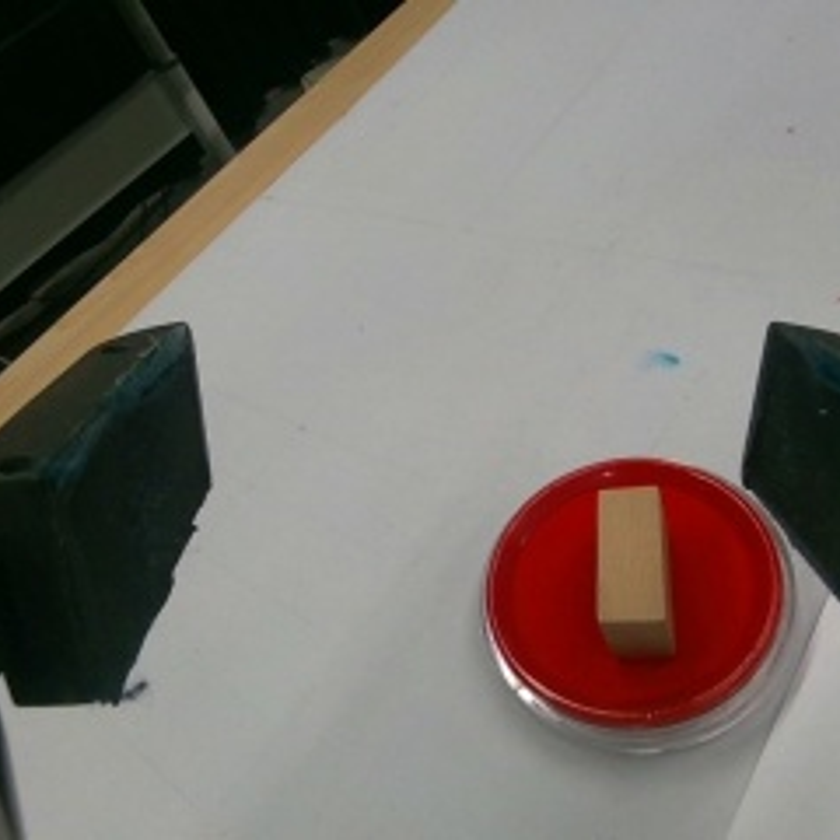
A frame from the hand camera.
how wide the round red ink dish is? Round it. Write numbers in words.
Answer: Eight centimetres.
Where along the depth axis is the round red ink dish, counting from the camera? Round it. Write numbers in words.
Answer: Eighteen centimetres.
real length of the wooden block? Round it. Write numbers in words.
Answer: Four centimetres.
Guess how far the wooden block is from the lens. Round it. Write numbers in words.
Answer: Seventeen centimetres.
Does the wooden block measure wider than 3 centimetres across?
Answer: No.
